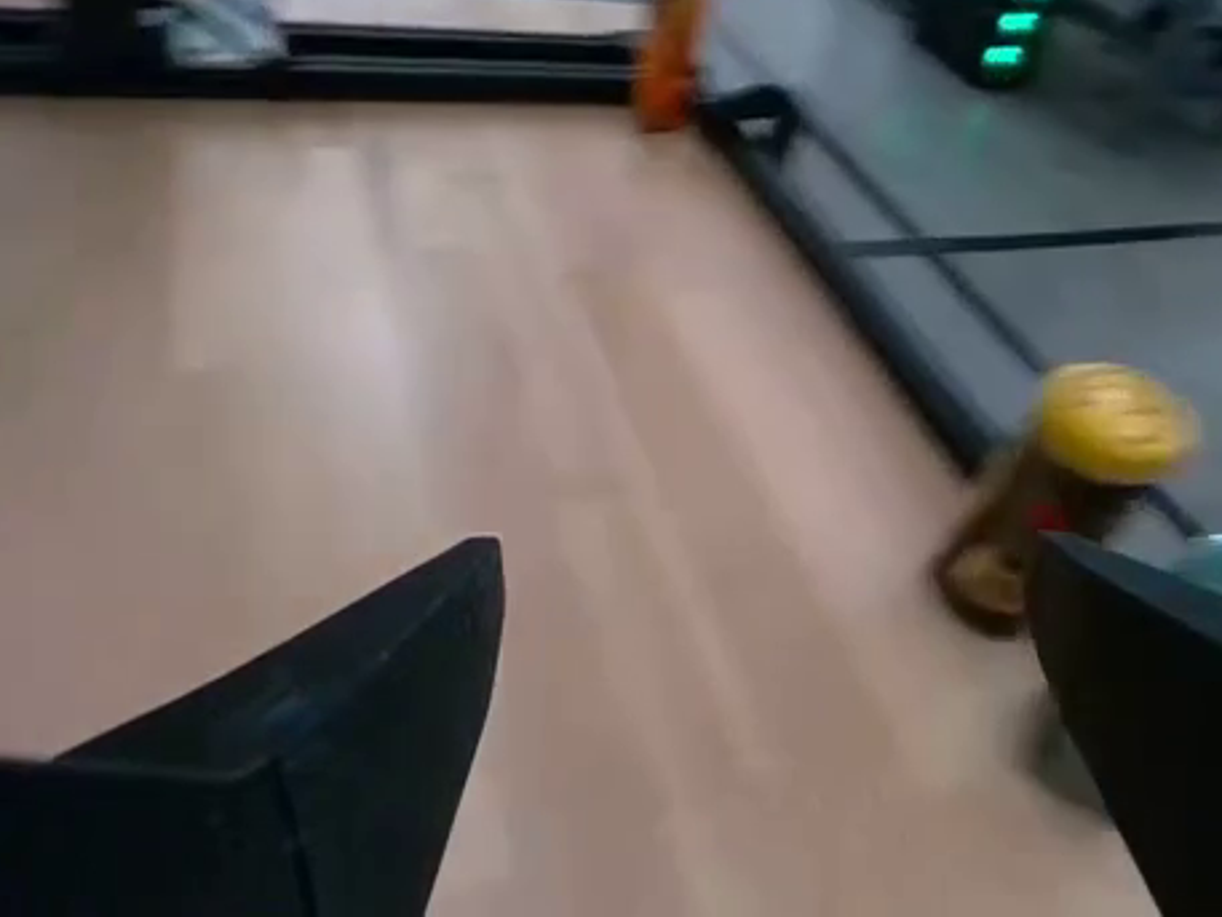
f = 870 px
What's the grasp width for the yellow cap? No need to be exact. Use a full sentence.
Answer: To fit around the yellow cap, the fingers should spread 2 in.
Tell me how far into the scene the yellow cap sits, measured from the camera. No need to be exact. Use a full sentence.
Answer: From the lens, the yellow cap is about 11 in away.
